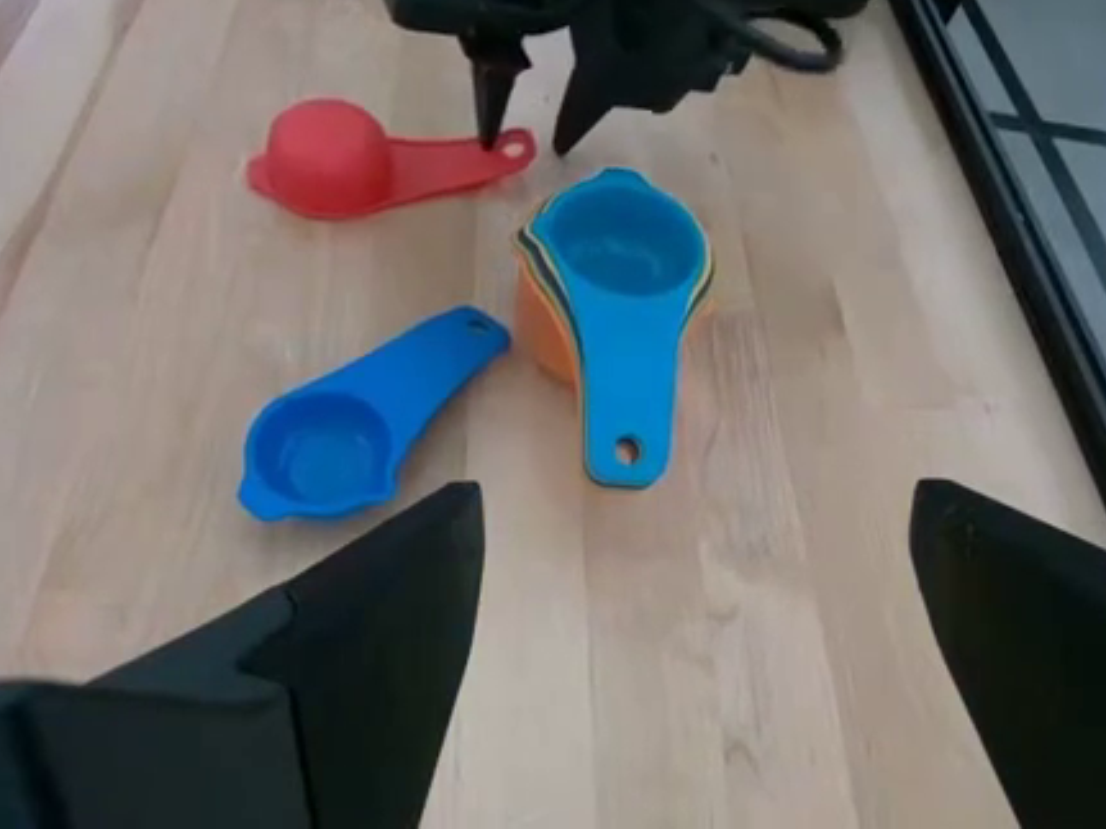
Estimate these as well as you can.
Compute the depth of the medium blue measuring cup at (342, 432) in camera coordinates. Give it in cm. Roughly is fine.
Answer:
32 centimetres from the camera.
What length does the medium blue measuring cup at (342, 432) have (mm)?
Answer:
Probably 110 millimetres.
